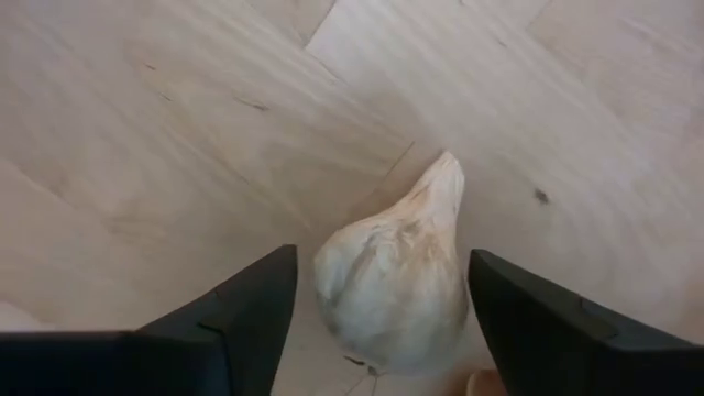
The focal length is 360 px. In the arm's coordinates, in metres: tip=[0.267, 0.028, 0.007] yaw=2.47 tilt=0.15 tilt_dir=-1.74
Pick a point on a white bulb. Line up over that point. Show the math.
White bulb: pixel (396, 281)
Where the gripper would land: (387, 259)
Error right in the picture ≈ 0.002 m
Error up in the picture ≈ -0.003 m
Picture right, in the arm's axes = (cos(yaw), sin(yaw)) = (cos(2.47), sin(2.47)) = (-0.783, 0.622)
Picture up, in the arm's axes = (-sin(yaw), cos(yaw)) = (-0.622, -0.783)
Move = error right × picture right + error up × picture up = 0.002 × (-0.783, 0.622) + (-0.003) × (-0.622, -0.783) = (0.000, 0.004) m
Goal = tip + move = (0.267, 0.028) + (0.000, 0.004) = (0.267, 0.032) m
Distance to move = √(0.000² + 0.004²) = 0.004 m
Lined up to begin with (within 0.02 m)? 0.004 < 0.02, so yes
